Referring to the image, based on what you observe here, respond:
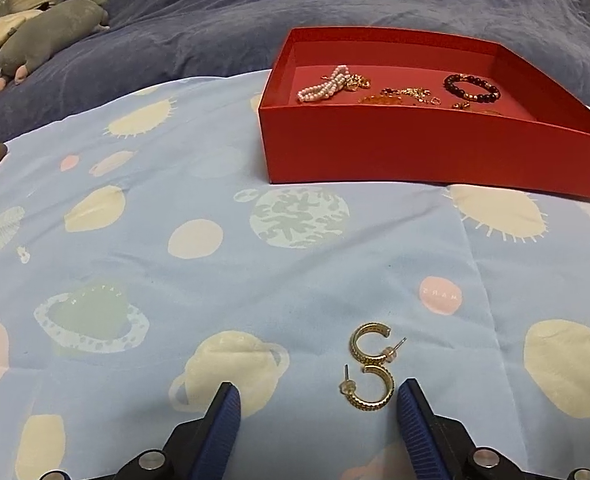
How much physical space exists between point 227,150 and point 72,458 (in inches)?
8.15

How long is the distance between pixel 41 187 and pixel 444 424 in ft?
1.063

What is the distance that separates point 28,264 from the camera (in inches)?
7.14

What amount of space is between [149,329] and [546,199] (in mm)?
243

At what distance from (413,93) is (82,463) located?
35.8 centimetres

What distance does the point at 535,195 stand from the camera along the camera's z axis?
195mm

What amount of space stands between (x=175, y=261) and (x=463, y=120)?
166 mm

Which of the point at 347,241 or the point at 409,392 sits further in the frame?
the point at 347,241

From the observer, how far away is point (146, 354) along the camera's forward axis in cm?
13.2

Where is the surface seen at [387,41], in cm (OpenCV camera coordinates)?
(9.6, -22.6, 34.7)

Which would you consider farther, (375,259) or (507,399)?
(375,259)

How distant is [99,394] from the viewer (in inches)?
4.68

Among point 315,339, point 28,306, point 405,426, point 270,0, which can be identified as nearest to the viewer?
point 405,426

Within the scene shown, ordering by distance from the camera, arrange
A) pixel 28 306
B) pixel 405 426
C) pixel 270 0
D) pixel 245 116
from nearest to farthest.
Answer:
1. pixel 405 426
2. pixel 28 306
3. pixel 245 116
4. pixel 270 0

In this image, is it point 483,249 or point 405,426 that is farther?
point 483,249

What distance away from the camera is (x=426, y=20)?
69.4cm

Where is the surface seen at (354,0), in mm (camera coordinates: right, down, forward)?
(140, -646, 784)

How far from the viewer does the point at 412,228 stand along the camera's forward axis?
17.4 cm

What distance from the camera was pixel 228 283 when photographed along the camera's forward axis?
157 mm

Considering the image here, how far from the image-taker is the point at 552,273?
0.489ft

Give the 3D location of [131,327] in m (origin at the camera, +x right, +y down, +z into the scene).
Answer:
(-0.073, 0.036, 0.143)

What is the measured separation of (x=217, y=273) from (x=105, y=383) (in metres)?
0.071

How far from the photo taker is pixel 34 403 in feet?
0.378
